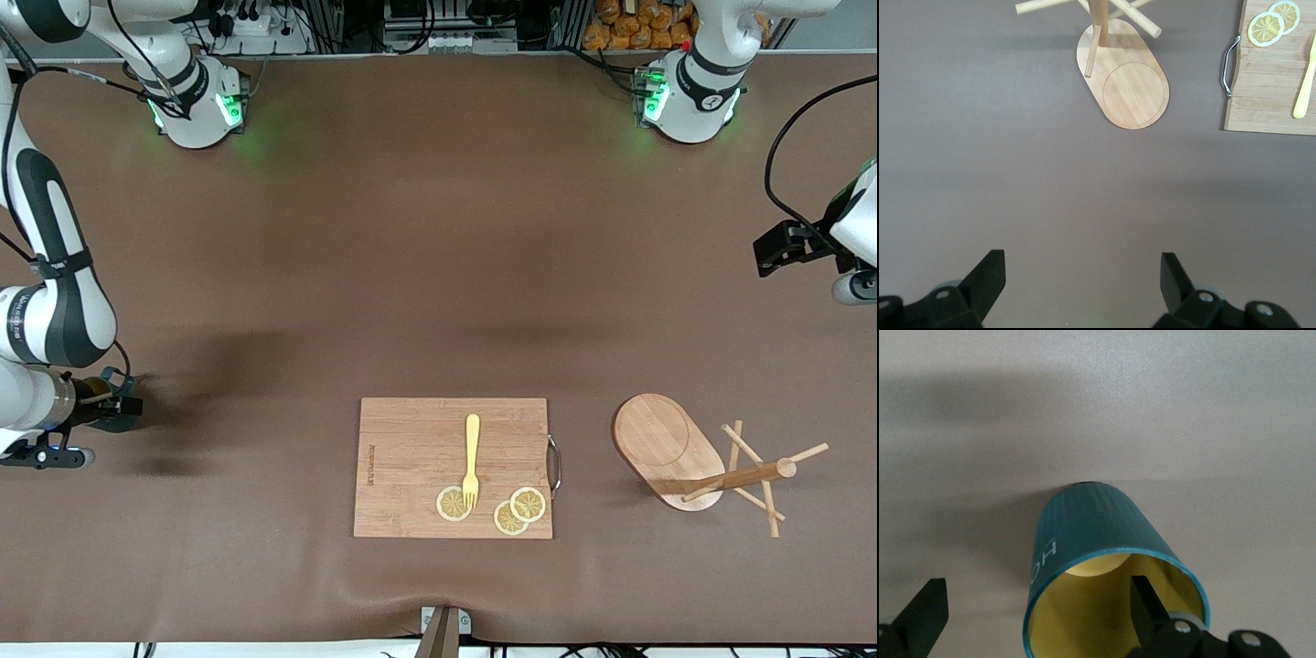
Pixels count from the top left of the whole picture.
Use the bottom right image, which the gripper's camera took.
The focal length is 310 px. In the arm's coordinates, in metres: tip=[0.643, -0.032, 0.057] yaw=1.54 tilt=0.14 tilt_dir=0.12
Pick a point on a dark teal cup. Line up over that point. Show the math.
Dark teal cup: pixel (1100, 539)
Going straight down, the gripper lands at: (1040, 580)
Offset right in the image: about 0.028 m
Offset up in the image: about 0.034 m
Image right, in the arm's axes = (cos(yaw), sin(yaw)) = (cos(1.54), sin(1.54)) = (0.031, 1.000)
Image up, in the arm's axes = (-sin(yaw), cos(yaw)) = (-1.000, 0.031)
Move = offset right * image right + offset up * image up = 0.028 * (0.031, 1.000) + 0.034 * (-1.000, 0.031) = (-0.033, 0.029) m
New position = tip + move = (0.643, -0.032) + (-0.033, 0.029) = (0.610, -0.003) m
Distance to move = sqrt((-0.033)^2 + 0.029^2) = 0.044 m
Lined up already (within 0.02 m)? 0.044 >= 0.02, so no
